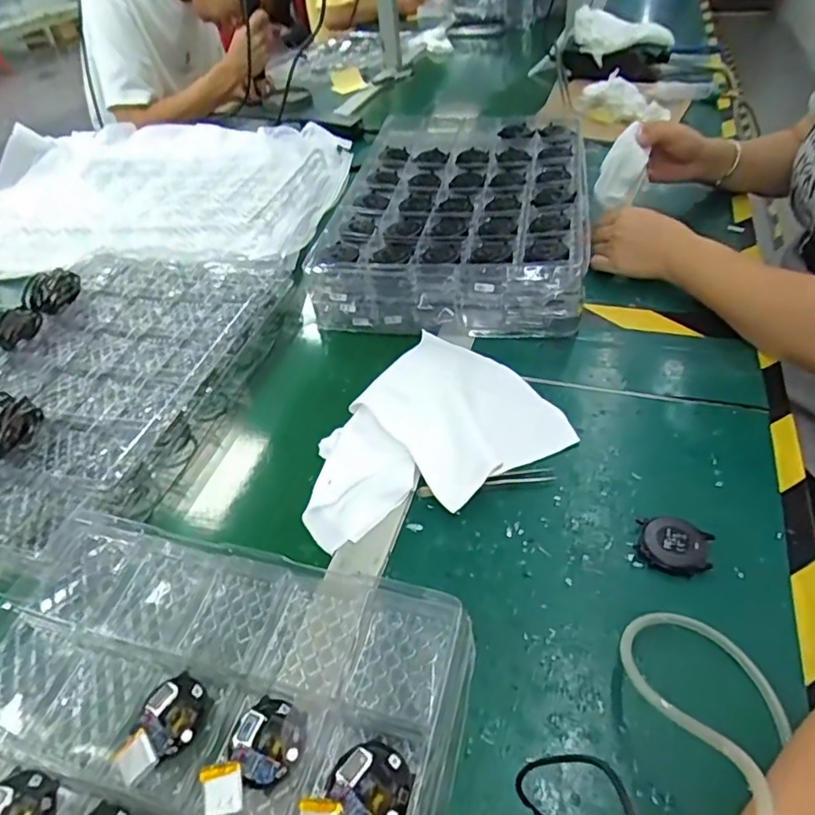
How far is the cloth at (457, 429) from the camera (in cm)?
52.4
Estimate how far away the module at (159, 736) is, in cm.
33.2
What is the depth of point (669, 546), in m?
0.420
